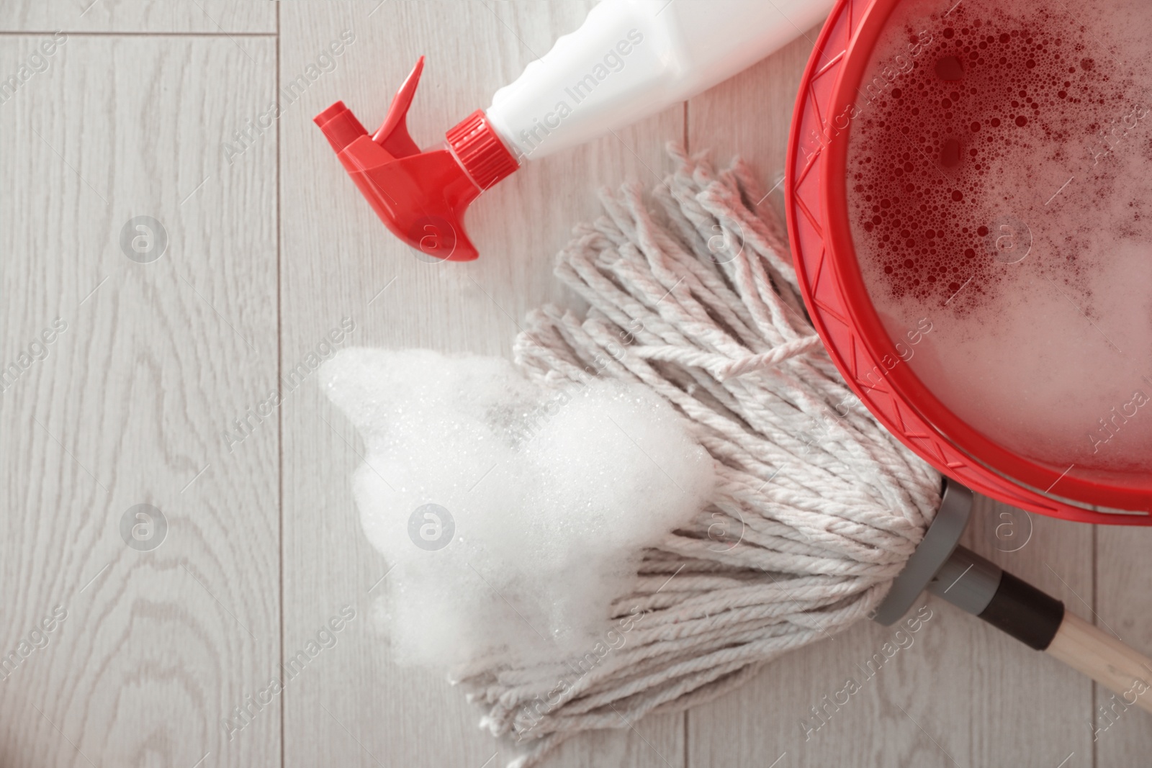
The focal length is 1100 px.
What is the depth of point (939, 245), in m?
0.457
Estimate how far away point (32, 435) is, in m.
0.579
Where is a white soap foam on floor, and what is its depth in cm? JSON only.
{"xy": [507, 500], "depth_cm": 54.7}
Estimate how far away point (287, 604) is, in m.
0.576
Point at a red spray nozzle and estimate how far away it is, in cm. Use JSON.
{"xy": [420, 174], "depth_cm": 53.5}
